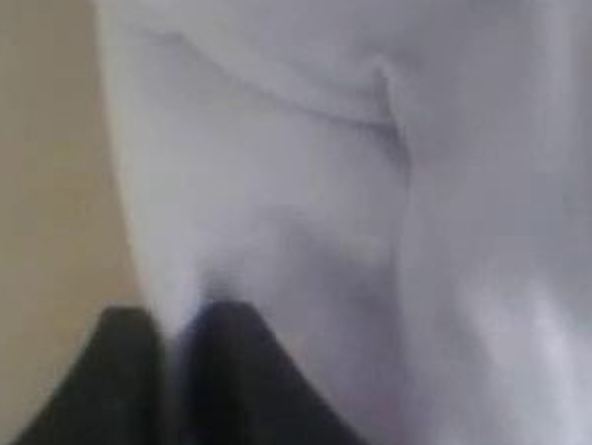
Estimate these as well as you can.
Find the distance between the surface at 12,231 and the camera. (Unit: centimetres)

18.2

For this image, determine the depth of the surface at 24,155. (Unit: centimetres)

18.2

Tell me how far into the scene the surface at 60,356 sits, measured from the camera. (Unit: centimetres)

18.7

How much distance separates the camera from the surface at 2,287? (Unit: centimetres)

18.2

camera to the surface at 16,237 distance pls
(Unit: centimetres)

18.2

i need the depth for the surface at 82,308
(Unit: centimetres)

18.8

Distance of the surface at 102,215 from the lens? (Unit: centimetres)

18.7

